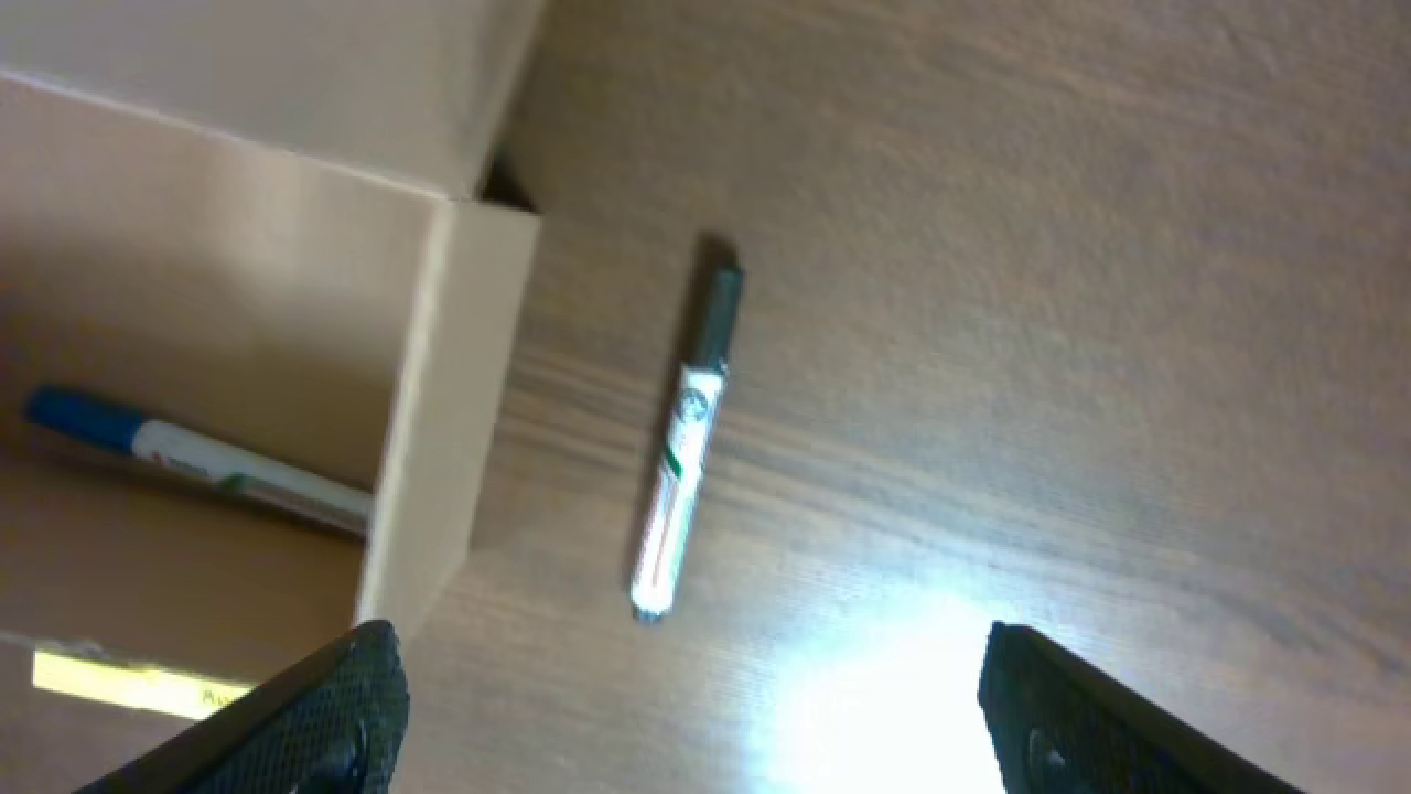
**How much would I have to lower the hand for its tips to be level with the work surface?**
7.0 inches

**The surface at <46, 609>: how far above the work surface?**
3.5 inches

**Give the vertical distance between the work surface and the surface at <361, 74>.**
3.5 inches

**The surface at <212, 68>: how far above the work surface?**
3.7 inches

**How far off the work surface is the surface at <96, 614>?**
3.5 inches

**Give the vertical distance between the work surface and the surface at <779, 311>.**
0.0 inches

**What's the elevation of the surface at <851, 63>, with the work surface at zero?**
0.0 inches

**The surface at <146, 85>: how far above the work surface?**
3.9 inches

